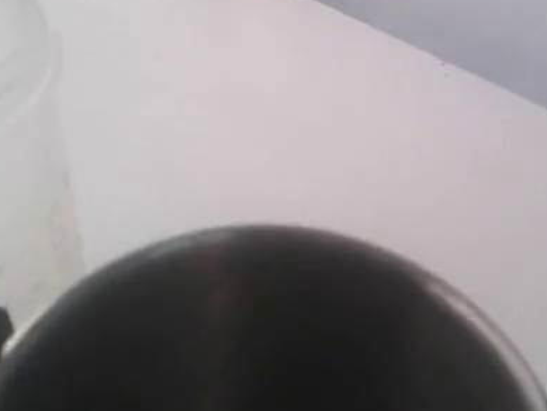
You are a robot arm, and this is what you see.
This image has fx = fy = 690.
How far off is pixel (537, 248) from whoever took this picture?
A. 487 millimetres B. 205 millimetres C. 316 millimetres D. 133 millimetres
C. 316 millimetres
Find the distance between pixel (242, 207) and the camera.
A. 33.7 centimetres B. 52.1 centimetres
A. 33.7 centimetres
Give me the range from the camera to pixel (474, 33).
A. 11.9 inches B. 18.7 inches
B. 18.7 inches
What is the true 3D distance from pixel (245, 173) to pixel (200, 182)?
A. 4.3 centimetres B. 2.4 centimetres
B. 2.4 centimetres
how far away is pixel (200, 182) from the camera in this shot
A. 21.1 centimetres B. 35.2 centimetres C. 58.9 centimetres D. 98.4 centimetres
B. 35.2 centimetres
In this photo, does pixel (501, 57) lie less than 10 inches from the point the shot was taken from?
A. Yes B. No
B. No
